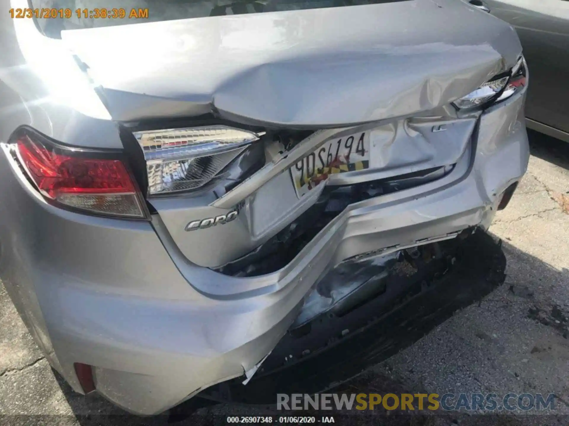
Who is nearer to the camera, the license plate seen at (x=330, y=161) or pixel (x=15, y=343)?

The license plate seen at (x=330, y=161).

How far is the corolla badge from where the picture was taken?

1.94 meters.

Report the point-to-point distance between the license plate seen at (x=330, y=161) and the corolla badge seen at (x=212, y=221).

0.45 meters.

